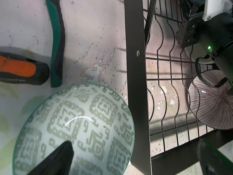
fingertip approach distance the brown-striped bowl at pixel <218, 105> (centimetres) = 16.9
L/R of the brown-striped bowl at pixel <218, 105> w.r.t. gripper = right
